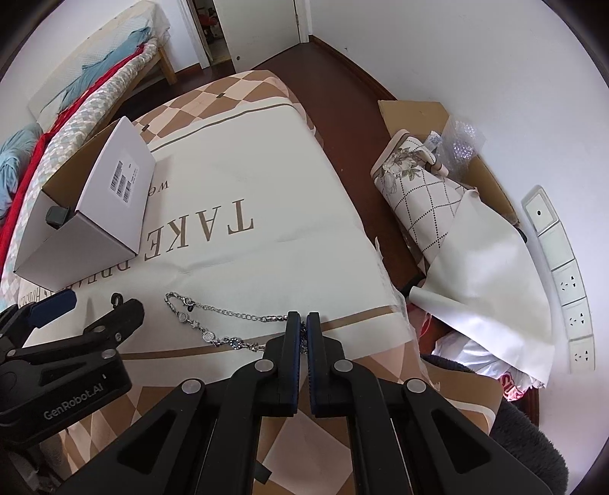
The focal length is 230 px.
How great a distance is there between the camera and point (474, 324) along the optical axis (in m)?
0.35

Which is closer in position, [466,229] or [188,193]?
[188,193]

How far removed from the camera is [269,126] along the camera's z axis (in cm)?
20.3

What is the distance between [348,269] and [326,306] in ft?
0.09

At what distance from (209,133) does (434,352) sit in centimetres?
59.6

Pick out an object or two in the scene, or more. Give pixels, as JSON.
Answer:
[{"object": "thin silver chain bracelet", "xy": [209, 336]}]

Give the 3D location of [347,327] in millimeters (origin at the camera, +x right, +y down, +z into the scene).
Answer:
(25, 39, 127)

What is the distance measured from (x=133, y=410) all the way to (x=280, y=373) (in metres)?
0.14

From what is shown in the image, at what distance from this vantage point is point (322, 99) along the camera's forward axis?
0.94 meters

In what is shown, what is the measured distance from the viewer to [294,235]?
0.503 feet

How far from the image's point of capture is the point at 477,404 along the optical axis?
11.6 centimetres

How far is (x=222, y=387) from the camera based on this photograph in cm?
7.1

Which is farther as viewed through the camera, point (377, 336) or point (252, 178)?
point (252, 178)

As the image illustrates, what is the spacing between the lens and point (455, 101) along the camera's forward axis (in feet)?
1.54

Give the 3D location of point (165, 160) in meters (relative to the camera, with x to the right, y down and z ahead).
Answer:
(-0.148, -0.105, 0.204)

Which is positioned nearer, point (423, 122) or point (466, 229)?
point (466, 229)

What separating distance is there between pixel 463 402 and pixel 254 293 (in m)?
0.18

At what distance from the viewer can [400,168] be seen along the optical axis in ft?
1.54
